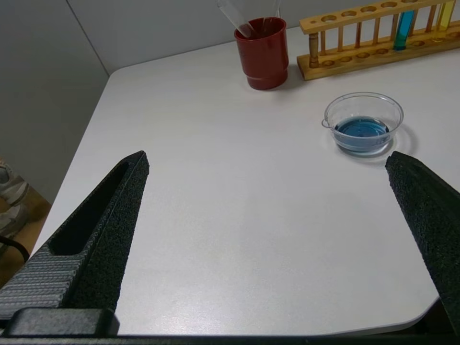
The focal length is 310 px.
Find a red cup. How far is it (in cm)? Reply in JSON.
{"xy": [263, 51], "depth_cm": 46.5}
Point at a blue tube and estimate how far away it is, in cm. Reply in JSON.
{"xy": [406, 19], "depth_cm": 46.0}
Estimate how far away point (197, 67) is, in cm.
62.3
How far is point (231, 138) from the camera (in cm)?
44.5
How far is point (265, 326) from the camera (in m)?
0.260
